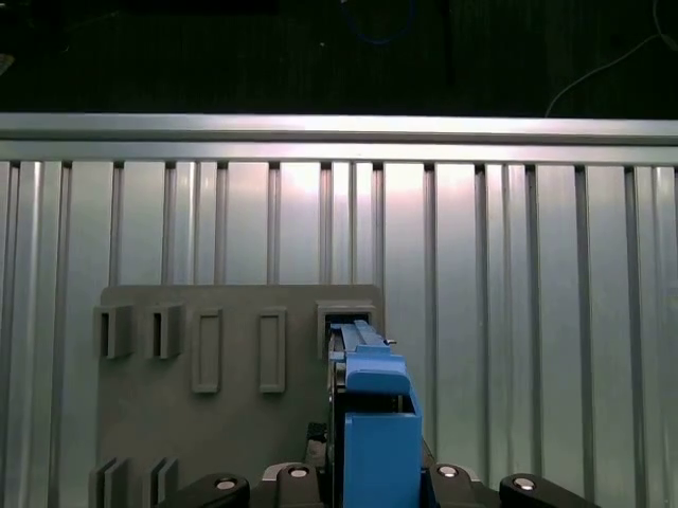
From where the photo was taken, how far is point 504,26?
1.118 metres

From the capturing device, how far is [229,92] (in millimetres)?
1097

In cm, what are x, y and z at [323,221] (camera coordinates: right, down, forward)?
(-1.2, -2.8, 31.8)

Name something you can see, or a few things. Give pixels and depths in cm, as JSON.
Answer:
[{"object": "plate", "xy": [234, 434], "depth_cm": 30.0}]

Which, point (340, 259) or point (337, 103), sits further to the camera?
point (337, 103)

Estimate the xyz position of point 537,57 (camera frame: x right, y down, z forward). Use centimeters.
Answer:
(53.3, -54.3, 111.6)

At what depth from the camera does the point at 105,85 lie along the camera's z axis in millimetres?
1097

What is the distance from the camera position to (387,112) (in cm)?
109.9

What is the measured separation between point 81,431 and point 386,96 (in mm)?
1018

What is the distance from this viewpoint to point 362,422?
10.8 centimetres

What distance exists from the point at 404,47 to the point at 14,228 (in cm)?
104.9

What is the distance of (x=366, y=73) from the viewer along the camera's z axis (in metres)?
1.102

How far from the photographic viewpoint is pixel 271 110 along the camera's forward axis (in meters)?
1.097

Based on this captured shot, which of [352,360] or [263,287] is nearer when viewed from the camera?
[352,360]

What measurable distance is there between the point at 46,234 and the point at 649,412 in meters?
0.477

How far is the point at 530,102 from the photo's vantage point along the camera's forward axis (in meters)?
1.108

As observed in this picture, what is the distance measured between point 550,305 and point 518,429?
9.7cm
